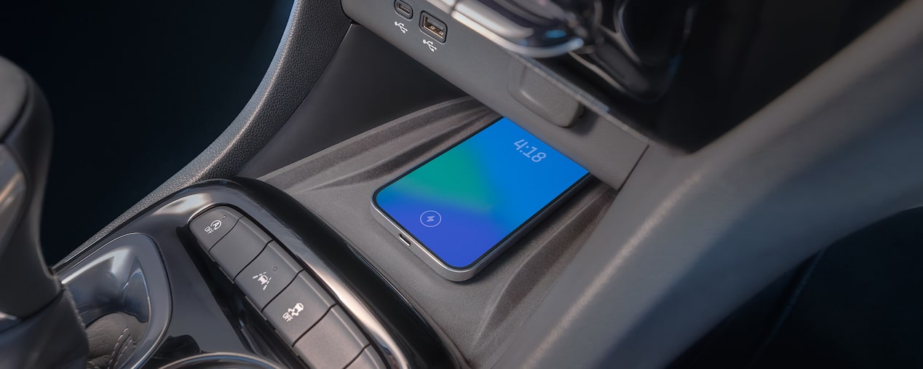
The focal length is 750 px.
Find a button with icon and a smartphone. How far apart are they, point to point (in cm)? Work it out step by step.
Button with icon: pixel (268, 275), depth ~ 32.0 cm
Smartphone: pixel (475, 197), depth ~ 36.8 cm
Offset in the image plane ~ 9.5 cm
Depth offset = 36.8 - 32.0 = 4.8 cm
Total distance = sqrt(offset in the image plane**2 + depth offset**2) = sqrt(9.5**2 + 4.8**2) = 10.6 cm
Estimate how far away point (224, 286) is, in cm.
32.1
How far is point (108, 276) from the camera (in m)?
0.330
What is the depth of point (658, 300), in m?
0.227
